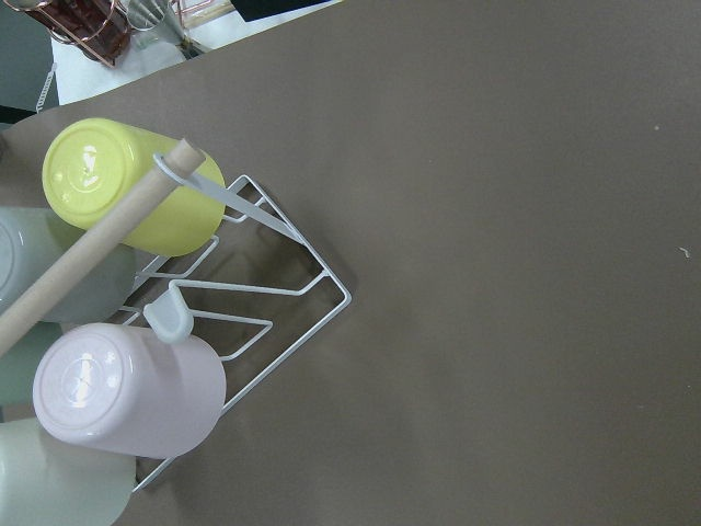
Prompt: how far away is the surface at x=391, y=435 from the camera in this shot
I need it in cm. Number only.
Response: 36.0

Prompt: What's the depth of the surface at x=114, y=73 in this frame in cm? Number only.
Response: 57.2

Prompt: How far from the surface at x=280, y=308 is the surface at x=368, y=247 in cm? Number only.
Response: 8.2

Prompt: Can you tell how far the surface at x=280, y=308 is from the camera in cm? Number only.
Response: 39.0

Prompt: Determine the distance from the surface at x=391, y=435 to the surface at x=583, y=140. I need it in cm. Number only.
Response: 24.7

